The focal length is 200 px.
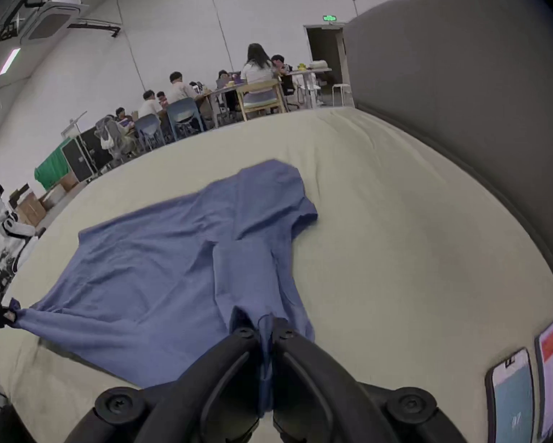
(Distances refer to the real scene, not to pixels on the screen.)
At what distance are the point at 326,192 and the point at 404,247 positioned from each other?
17.9cm

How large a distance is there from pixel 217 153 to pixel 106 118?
11.807 feet

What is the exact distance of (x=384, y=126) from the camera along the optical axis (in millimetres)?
663

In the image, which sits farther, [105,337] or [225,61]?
[225,61]

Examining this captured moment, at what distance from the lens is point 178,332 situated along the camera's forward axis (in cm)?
20.3

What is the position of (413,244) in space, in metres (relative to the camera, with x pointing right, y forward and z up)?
(0.194, 0.249, -0.030)

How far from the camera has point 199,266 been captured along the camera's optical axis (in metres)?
0.278

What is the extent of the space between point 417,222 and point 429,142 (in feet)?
1.339

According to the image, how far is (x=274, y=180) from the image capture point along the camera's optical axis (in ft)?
1.186

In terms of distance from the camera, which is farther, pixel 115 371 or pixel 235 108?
pixel 235 108

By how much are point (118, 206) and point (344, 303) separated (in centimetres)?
72.5

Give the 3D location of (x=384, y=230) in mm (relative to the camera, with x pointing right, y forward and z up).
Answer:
(161, 282, -11)

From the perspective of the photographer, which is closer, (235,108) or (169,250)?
(169,250)

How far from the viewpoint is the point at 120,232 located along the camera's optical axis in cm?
41.1

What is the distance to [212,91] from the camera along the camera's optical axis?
295.3 centimetres

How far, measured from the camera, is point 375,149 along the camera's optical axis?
0.503 metres

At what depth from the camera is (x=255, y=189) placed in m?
0.351

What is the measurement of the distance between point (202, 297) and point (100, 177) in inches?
65.18

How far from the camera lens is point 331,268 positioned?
9.86 inches

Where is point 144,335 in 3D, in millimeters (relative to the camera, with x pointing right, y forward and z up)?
(-170, 202, -146)

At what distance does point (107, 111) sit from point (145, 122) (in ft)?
13.247

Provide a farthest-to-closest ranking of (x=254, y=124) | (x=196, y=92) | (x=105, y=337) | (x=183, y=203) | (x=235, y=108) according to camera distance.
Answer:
(x=235, y=108) > (x=196, y=92) > (x=254, y=124) > (x=183, y=203) > (x=105, y=337)

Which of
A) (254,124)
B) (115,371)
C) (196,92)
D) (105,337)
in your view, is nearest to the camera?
(115,371)
